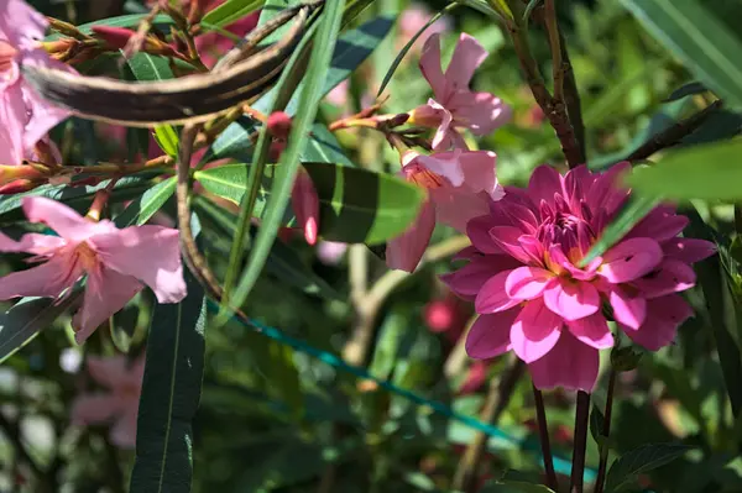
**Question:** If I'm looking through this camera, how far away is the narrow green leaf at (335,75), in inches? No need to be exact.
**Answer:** 19 in

